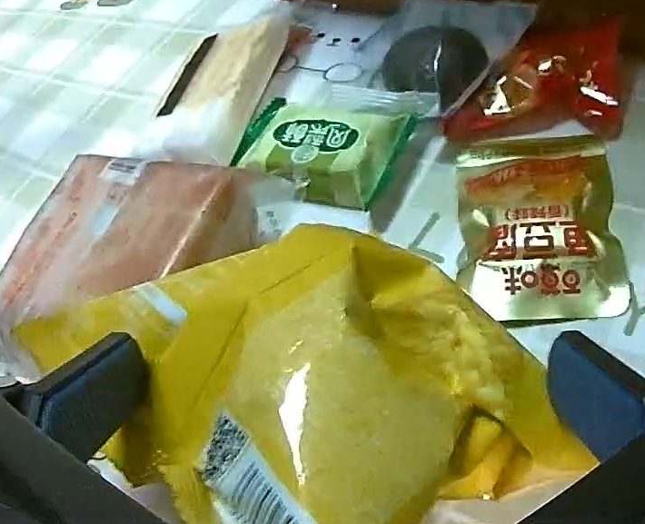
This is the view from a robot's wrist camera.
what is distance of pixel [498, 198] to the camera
24.0 cm.
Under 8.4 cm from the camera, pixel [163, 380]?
No.
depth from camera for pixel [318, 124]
27.3 cm.
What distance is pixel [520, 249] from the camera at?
22.4 cm.
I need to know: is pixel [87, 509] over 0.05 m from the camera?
Yes.
